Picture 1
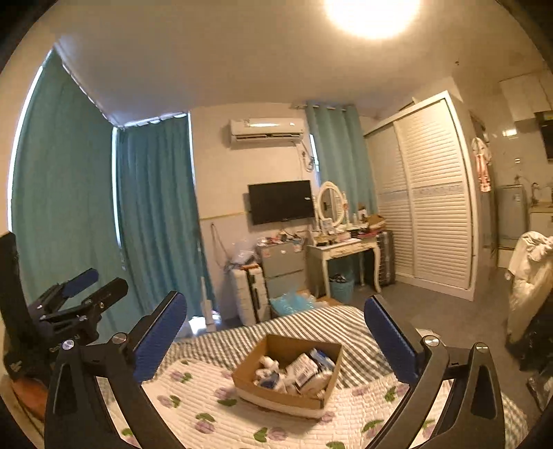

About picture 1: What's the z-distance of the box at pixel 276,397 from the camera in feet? 1.1
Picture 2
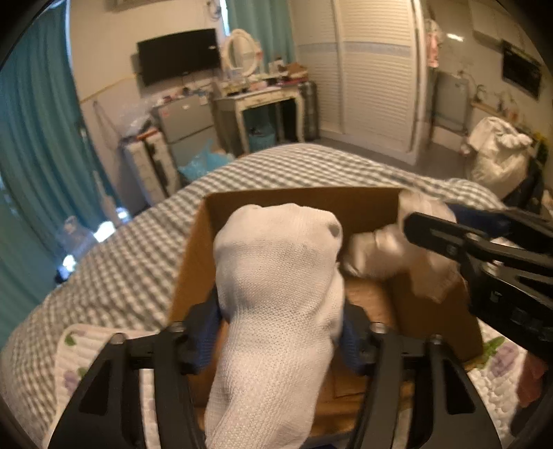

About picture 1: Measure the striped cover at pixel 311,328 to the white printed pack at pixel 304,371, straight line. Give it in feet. 1.0
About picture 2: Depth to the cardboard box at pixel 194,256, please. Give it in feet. 0.6
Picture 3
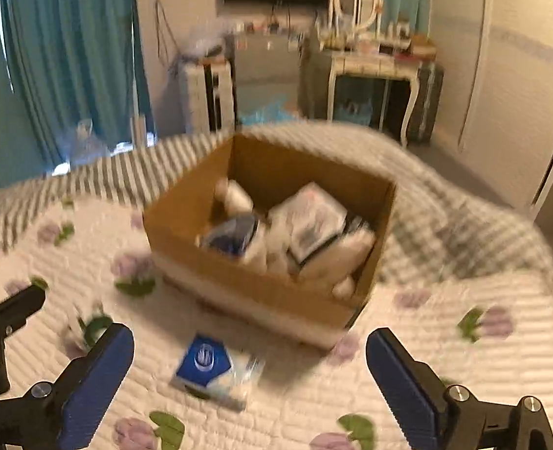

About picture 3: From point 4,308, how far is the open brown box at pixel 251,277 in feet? 0.6
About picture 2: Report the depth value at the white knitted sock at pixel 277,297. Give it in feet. 0.3
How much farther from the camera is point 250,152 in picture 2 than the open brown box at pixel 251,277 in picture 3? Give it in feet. 5.2
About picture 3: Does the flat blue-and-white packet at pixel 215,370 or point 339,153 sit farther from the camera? point 339,153
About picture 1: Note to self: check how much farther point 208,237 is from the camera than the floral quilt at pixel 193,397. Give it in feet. 5.9
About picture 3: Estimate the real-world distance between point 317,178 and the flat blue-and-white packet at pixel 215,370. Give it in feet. 0.8
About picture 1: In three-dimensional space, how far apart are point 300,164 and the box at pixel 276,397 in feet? 7.9
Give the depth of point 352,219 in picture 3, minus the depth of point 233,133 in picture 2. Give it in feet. -4.6
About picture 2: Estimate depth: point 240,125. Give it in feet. 5.2
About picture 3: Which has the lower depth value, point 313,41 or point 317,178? point 317,178
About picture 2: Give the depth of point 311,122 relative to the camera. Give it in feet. 6.7
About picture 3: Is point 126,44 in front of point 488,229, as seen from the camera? No
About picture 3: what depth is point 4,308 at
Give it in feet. 0.4
